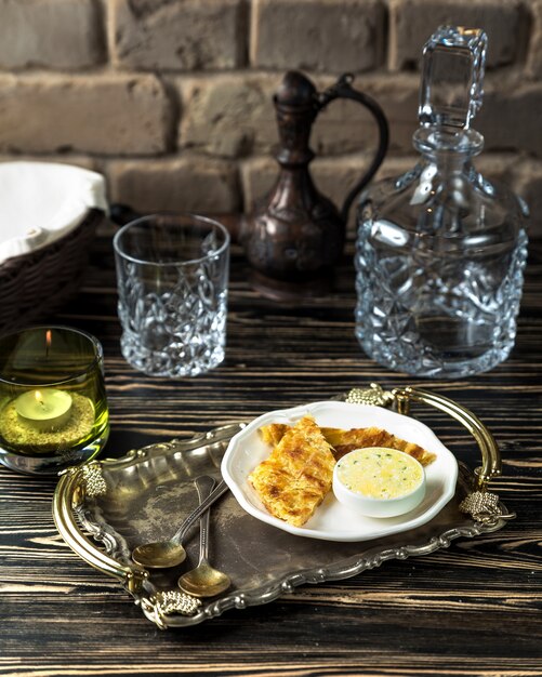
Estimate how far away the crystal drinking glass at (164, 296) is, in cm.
116.3
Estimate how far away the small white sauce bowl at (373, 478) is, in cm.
95.7
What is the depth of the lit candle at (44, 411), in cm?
102.6
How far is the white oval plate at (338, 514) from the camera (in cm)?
98.6
